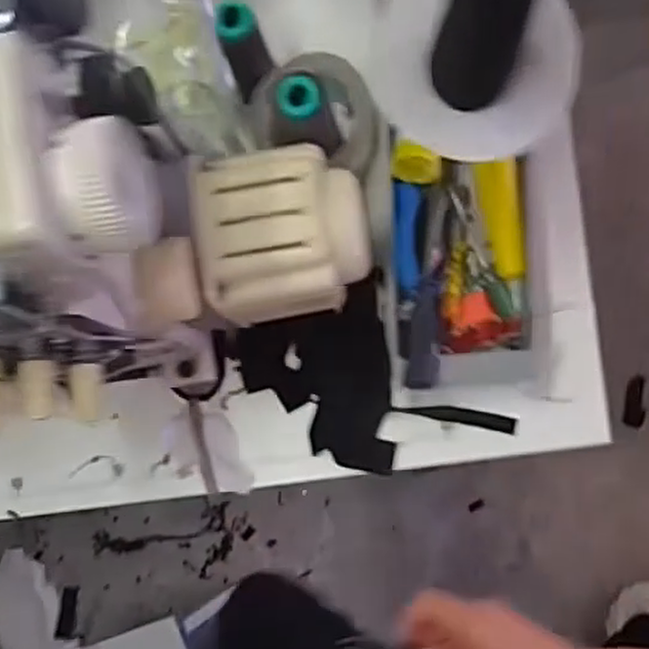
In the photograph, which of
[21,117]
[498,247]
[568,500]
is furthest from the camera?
[568,500]

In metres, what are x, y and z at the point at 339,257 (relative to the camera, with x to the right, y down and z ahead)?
(0.010, -0.043, 0.549)

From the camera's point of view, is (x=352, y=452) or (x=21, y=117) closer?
(x=21, y=117)

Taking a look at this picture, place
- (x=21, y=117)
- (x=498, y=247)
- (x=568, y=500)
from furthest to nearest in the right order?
(x=568, y=500) > (x=498, y=247) > (x=21, y=117)

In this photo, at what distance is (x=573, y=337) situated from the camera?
63.0 cm

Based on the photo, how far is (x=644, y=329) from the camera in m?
1.404

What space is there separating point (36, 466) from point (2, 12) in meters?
0.423

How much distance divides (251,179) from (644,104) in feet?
3.882

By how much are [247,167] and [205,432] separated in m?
0.238

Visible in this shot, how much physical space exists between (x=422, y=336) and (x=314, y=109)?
18.7 centimetres

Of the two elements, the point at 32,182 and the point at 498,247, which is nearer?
the point at 32,182

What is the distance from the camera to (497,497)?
54.07 inches

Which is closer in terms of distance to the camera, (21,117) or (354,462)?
(21,117)

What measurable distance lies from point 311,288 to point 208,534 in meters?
1.000

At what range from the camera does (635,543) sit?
131.1 centimetres

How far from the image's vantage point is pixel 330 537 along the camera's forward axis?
1.424 metres

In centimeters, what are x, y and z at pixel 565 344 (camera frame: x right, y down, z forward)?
(20.4, 2.2, 63.1)

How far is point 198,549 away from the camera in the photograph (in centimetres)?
141.6

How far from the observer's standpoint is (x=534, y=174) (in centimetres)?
62.9

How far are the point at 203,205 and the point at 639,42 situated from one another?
48.74 inches

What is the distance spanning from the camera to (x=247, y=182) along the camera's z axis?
0.548 meters

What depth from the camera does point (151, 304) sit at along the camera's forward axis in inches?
19.68

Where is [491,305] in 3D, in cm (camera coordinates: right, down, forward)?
(13.9, -1.0, 62.9)
